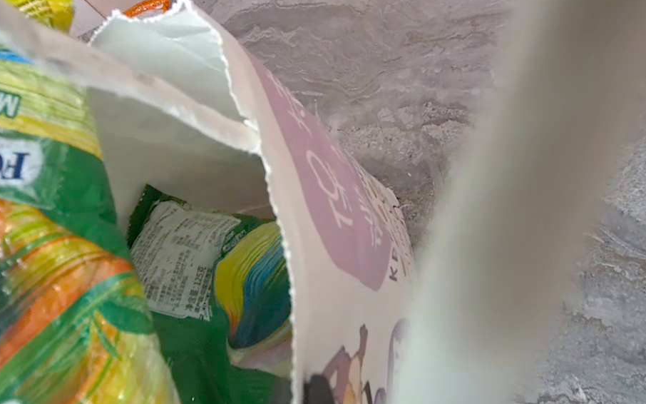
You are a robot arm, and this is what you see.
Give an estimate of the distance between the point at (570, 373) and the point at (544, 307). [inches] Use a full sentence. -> The direct distance between the point at (570, 373) and the point at (544, 307) works out to 1.4 in.
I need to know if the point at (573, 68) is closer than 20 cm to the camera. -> Nope
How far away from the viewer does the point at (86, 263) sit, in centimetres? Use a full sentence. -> Along the camera's viewing axis, the point at (86, 263) is 12.0 cm out.
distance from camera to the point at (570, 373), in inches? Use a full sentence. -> Measured from the camera, the point at (570, 373) is 12.0 in away.
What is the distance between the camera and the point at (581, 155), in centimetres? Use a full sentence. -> From the viewpoint of this photo, the point at (581, 155) is 33.8 cm away.
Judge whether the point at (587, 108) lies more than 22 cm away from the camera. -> Yep
